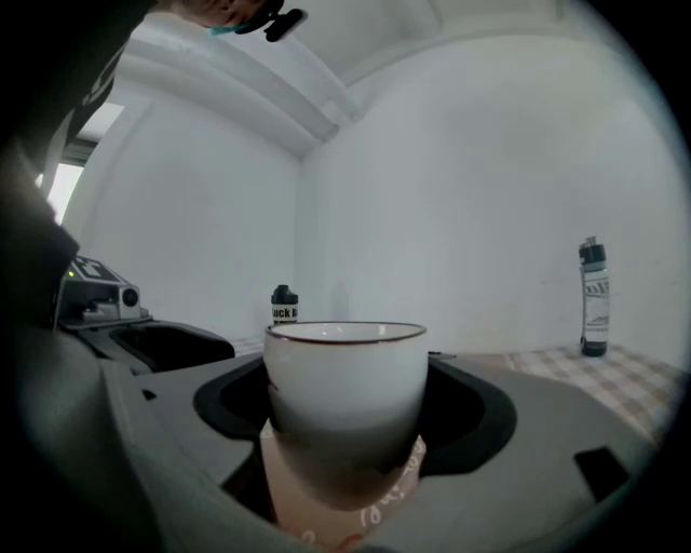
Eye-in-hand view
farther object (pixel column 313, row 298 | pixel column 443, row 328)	Pixel column 313, row 298.
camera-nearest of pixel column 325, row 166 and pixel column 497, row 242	Pixel column 497, row 242.
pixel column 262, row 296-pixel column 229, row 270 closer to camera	Pixel column 229, row 270.
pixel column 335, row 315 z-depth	67.5 centimetres.
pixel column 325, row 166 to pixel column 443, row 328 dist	93.5 centimetres.
